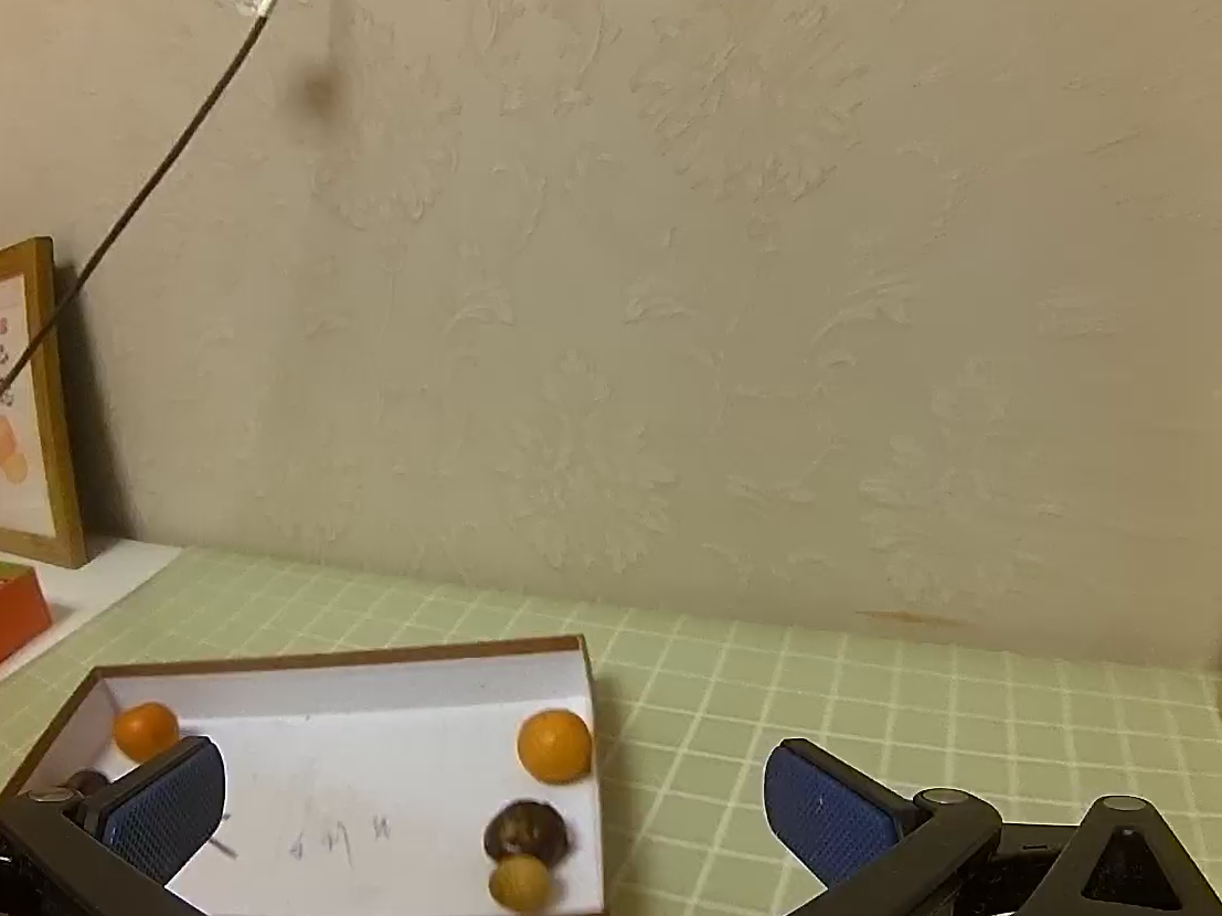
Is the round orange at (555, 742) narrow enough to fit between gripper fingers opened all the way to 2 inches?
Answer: Yes
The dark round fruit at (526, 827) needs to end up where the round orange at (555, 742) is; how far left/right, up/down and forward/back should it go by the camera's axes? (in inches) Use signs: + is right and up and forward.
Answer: (0.7, 1.2, 1.8)
